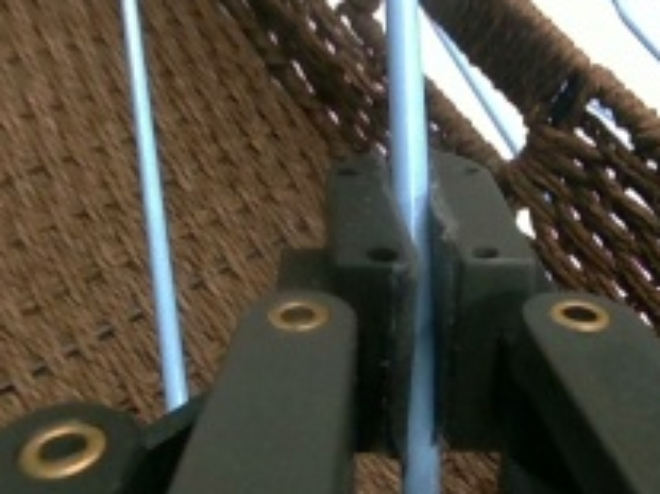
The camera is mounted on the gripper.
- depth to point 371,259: 0.09 m
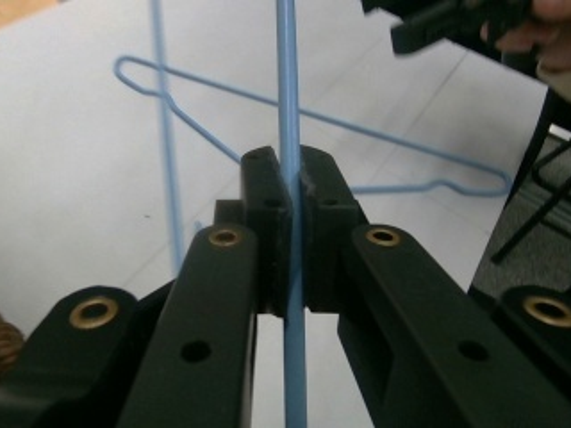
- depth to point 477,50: 0.49 m
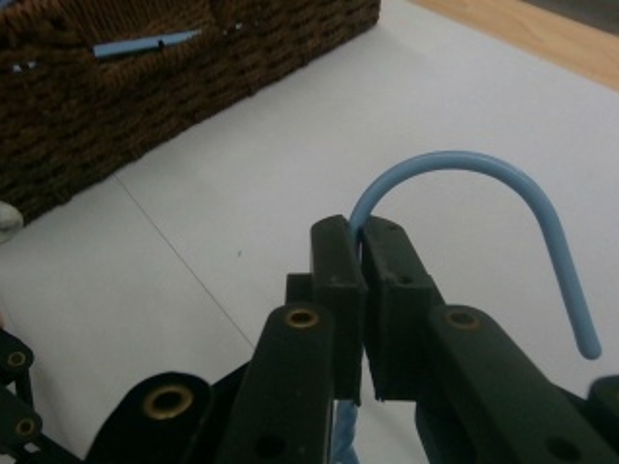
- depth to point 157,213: 0.27 m
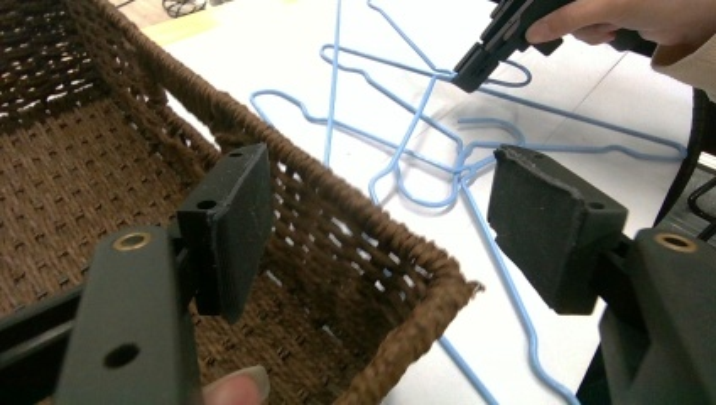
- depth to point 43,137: 0.30 m
